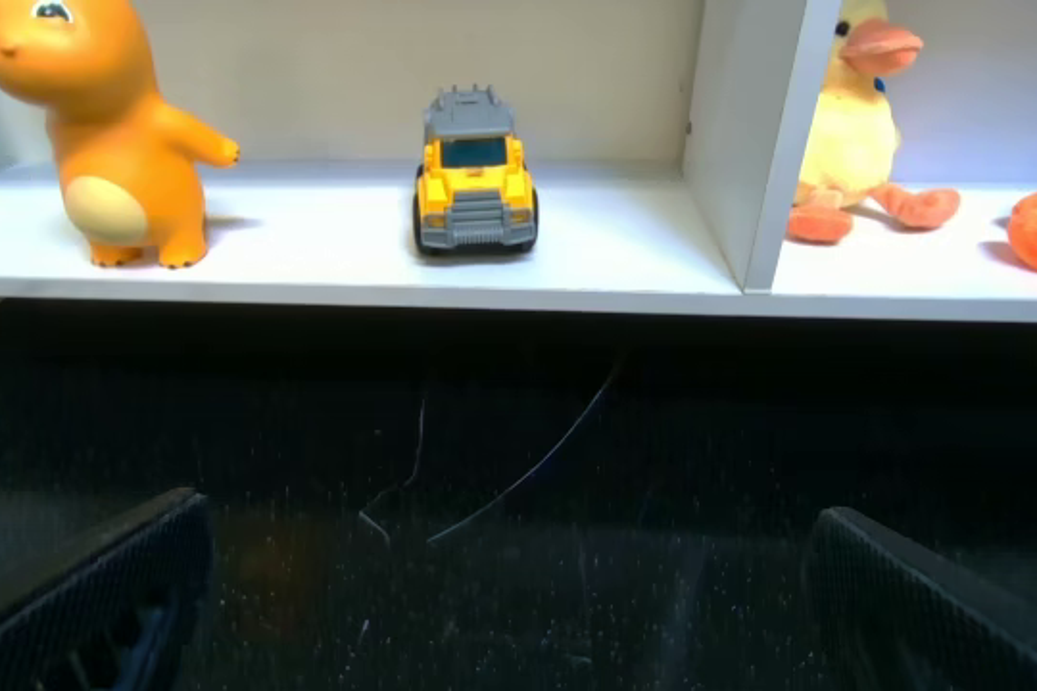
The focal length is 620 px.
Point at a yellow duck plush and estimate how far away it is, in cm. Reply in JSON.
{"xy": [855, 125], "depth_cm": 32.3}
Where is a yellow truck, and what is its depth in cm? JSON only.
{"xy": [477, 173], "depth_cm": 30.1}
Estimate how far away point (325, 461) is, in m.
0.33
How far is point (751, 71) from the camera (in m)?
0.29
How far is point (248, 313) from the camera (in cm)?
46.6
